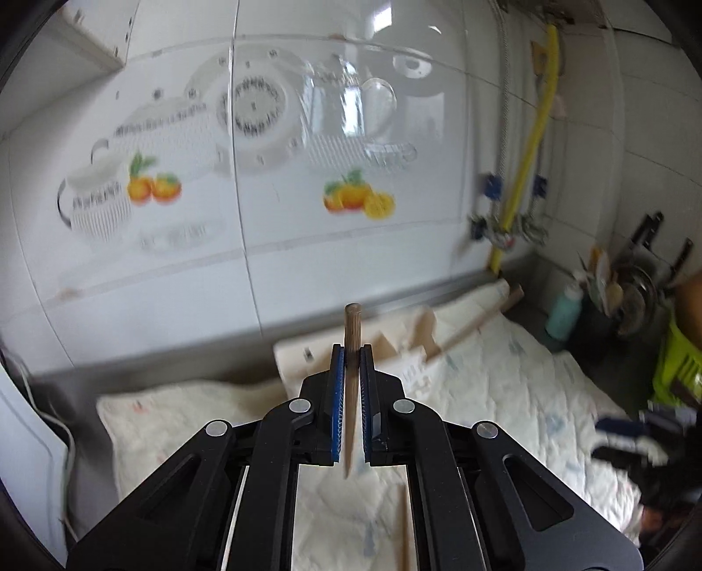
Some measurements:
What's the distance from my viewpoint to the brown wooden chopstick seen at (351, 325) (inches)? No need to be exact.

5

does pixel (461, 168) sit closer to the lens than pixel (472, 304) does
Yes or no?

Yes

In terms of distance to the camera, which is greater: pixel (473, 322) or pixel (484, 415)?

pixel (473, 322)

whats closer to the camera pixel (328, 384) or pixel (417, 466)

pixel (417, 466)

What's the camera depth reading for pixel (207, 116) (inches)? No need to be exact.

8

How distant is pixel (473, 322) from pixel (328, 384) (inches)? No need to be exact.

19

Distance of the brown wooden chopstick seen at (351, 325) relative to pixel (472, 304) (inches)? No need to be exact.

16

